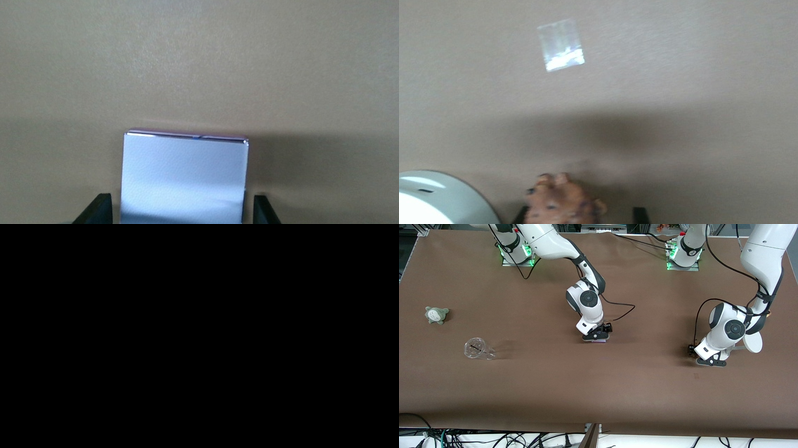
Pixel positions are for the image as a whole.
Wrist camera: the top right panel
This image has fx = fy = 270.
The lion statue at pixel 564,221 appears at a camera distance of 12.4 centimetres.
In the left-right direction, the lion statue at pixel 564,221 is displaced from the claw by 0.6 centimetres to the left.
